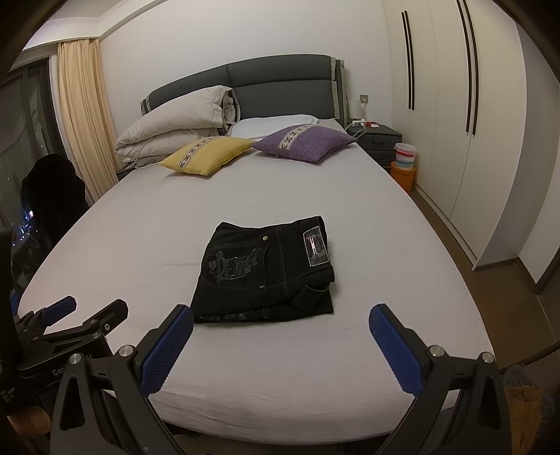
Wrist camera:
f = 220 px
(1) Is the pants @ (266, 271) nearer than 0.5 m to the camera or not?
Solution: yes
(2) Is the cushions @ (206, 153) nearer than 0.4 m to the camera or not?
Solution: no
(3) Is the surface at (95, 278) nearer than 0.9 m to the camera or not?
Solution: yes
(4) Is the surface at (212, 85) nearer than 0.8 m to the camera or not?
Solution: no
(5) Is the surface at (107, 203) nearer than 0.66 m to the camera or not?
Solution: no
